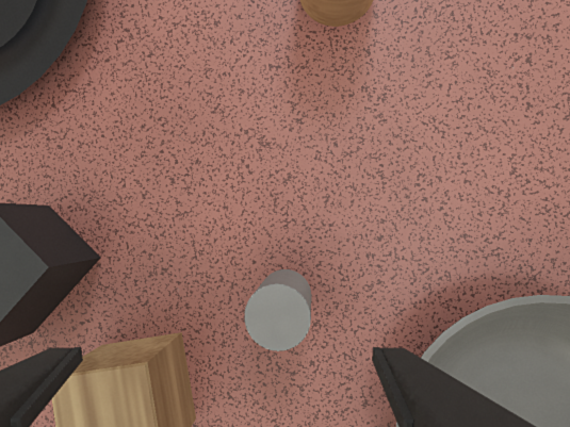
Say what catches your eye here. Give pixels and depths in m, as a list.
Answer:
- bowl (535, 366): 0.183 m
- cylinder (279, 311): 0.151 m
- cube (126, 404): 0.156 m
- block (4, 276): 0.163 m

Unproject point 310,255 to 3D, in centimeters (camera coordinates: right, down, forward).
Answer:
(1.2, 2.0, 19.5)

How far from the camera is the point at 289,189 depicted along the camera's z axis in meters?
0.196

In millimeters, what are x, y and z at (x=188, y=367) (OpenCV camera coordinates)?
(-49, 78, 198)

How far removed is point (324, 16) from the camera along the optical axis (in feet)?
0.612

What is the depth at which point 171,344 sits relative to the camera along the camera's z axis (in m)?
0.182

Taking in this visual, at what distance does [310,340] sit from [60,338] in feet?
0.430

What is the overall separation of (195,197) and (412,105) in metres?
0.116

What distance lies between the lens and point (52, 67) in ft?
0.675

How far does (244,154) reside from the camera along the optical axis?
198 millimetres

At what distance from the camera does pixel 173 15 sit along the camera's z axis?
0.661 ft

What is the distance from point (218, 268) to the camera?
19.8cm

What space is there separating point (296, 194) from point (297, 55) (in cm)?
6.9

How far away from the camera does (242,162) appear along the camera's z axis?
0.649 ft

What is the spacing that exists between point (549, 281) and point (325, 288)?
0.335 ft
